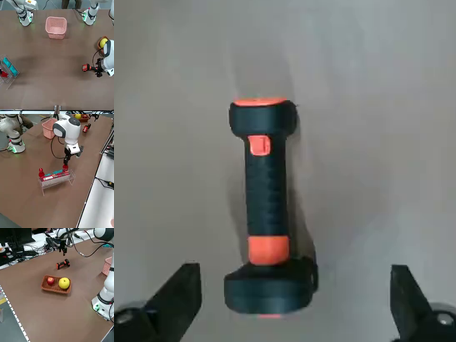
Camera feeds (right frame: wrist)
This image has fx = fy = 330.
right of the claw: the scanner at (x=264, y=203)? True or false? False.
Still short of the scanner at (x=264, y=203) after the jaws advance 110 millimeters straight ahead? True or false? False.
